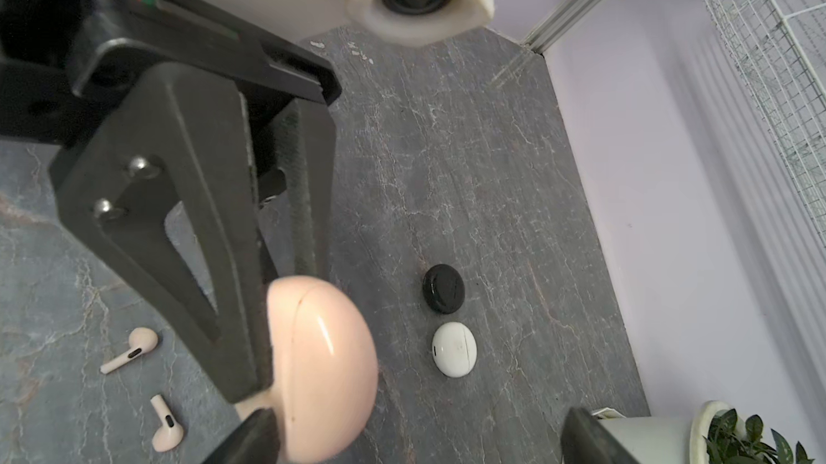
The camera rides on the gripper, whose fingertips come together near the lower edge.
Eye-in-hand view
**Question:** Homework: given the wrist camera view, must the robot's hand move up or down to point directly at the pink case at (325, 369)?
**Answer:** up

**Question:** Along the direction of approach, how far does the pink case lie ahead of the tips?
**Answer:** approx. 6 mm

